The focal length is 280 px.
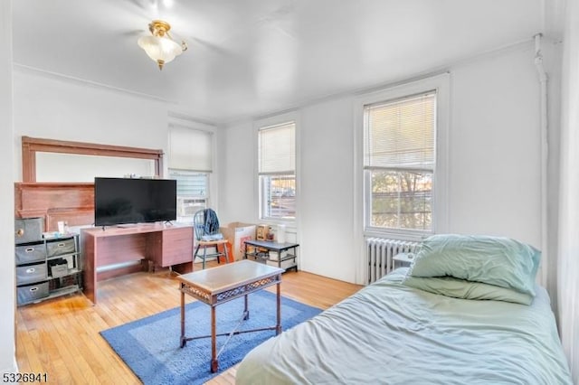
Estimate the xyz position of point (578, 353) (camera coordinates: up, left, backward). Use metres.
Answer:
(-0.84, -1.50, -1.46)

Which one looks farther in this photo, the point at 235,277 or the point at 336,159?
the point at 336,159

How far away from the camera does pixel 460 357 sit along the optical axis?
1155mm

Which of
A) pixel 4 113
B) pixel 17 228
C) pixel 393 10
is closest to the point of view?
pixel 4 113

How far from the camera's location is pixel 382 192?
3.54m

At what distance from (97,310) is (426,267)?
10.5 ft

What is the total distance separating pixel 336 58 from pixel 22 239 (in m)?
3.69

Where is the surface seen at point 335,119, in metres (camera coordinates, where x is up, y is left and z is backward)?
(1.01, -0.63, -3.89)

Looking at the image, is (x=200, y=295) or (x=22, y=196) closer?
(x=200, y=295)

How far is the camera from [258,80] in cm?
333

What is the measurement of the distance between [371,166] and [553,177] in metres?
1.70

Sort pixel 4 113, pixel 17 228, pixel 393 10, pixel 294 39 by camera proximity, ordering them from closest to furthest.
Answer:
pixel 4 113, pixel 393 10, pixel 294 39, pixel 17 228

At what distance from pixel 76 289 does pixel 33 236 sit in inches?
31.3

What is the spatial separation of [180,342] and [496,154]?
3293mm

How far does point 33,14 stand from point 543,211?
14.2 ft

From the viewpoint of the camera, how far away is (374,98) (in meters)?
3.48

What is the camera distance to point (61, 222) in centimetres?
332

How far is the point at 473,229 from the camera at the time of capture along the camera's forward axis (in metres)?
2.81

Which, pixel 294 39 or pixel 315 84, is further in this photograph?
pixel 315 84

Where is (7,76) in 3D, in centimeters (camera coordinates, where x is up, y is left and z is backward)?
(70, 169, -168)

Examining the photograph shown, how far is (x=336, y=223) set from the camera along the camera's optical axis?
3902 mm

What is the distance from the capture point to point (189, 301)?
3.15 metres

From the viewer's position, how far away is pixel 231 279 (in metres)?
2.15
